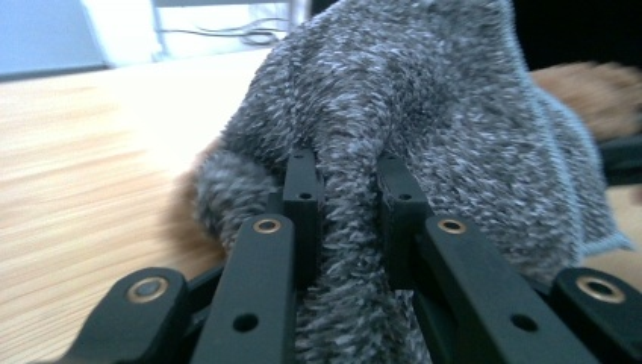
1. Is point (62, 252) further back in the scene than point (476, 273)? Answer yes or no.
yes
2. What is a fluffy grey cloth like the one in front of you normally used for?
It is normally used for wiping or drying things.
3. What margin of depth does point (258, 62) have over point (344, 59) (cm)? Just the number.
32.7
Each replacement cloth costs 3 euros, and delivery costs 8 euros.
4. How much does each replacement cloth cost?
3 euros
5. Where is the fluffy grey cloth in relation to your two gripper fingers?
Between them
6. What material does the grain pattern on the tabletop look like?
Wood
7. Which one is more in the foreground, point (388, 282) or the grey cloth seen at (424, 99)?
point (388, 282)
